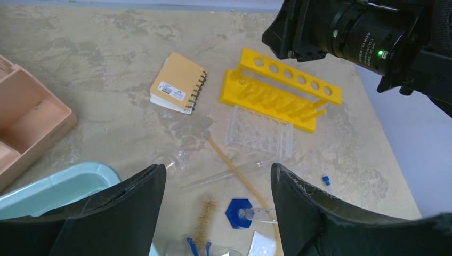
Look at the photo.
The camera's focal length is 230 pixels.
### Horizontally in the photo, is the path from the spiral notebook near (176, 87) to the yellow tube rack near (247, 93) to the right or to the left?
right

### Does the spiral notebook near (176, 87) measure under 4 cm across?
no

